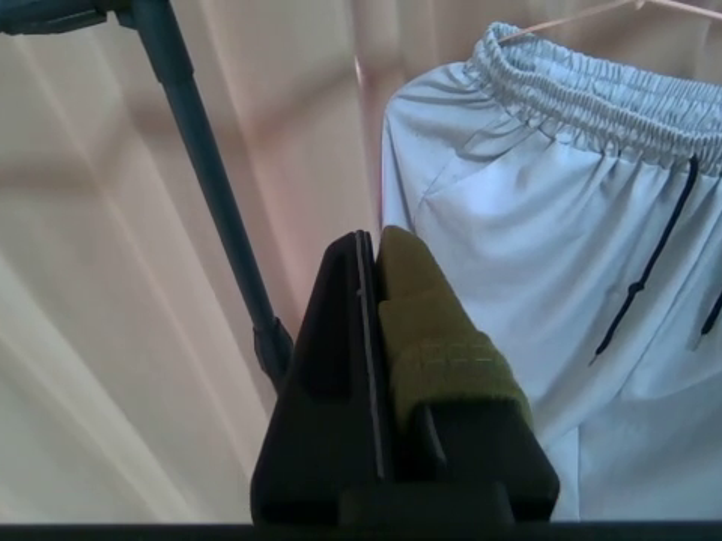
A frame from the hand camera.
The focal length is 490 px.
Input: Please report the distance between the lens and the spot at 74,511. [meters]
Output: From where the picture was taken, the spot at 74,511 is about 0.727 meters away.
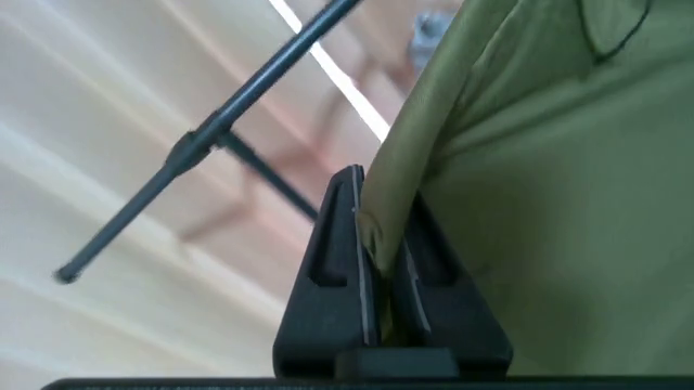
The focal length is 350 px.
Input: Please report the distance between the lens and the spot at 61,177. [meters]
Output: From where the picture was taken, the spot at 61,177 is about 0.495 meters away.
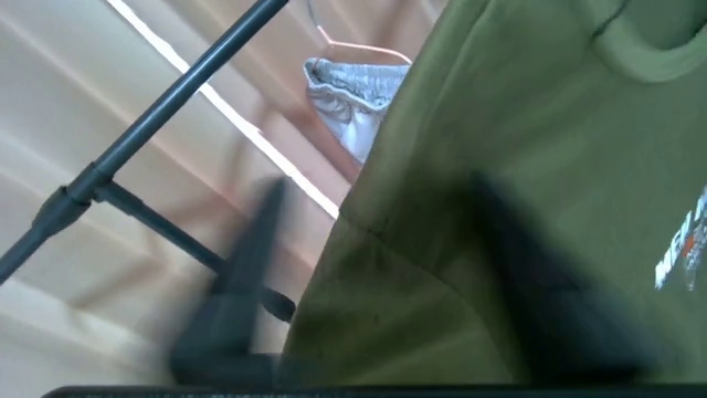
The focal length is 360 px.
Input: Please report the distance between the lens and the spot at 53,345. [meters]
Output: From where the picture was taken, the spot at 53,345 is about 0.545 meters away.
